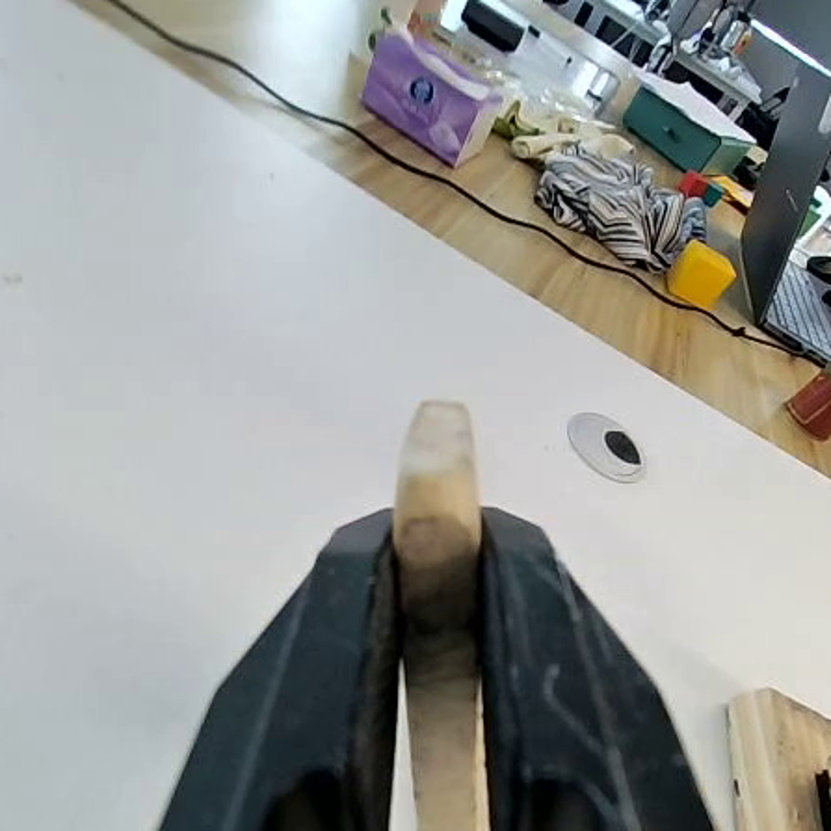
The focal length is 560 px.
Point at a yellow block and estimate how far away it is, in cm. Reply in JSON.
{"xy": [699, 276], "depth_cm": 63.1}
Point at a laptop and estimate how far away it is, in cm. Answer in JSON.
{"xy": [820, 110], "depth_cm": 64.4}
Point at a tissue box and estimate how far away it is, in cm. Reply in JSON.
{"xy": [415, 90], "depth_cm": 58.9}
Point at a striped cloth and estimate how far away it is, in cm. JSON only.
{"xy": [601, 197], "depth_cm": 66.0}
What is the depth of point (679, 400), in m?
0.468
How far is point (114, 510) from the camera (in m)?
0.222
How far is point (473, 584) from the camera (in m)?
0.080
